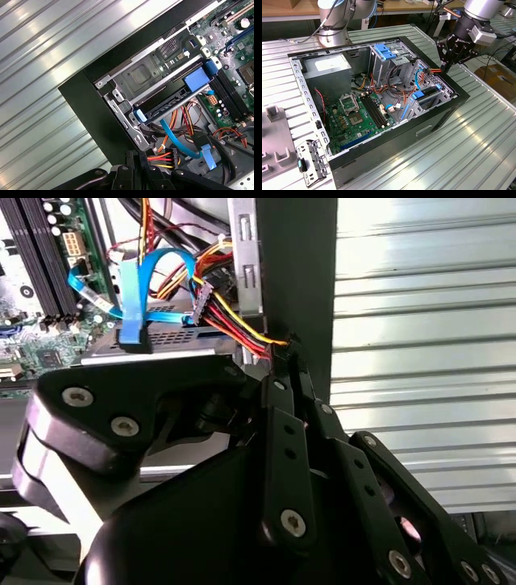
Q1. For the disk at pixel (171, 103) and pixel (14, 84), which is farther from the camera?
A1. pixel (14, 84)

Q2. If you measured straight from the disk at pixel (171, 103) to pixel (117, 68) with a ruler, what would you get?
A2. approx. 8.3 centimetres

Q3. How far is it from pixel (27, 8) over to pixel (14, 84)?
A3. approx. 17.2 centimetres

Q4. How far from the camera would you say pixel (117, 68) is?
A4. approx. 18.2 centimetres

